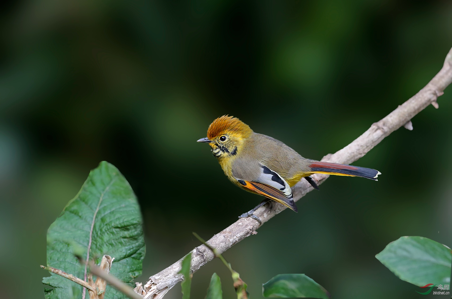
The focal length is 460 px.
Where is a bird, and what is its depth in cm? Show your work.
Pixel: (267, 162)
Endpoints: (198, 141), (377, 180)
Size in the image = sqrt((377 - 198)^2 + (180 - 141)^2) = 183 px
True size ≈ 13.0 cm
Distance from the camera = focal length * true size / size in the image = 460 * 13.0 / 183 = 32.7 cm
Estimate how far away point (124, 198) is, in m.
0.19
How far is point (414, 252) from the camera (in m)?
0.16
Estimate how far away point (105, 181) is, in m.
0.19
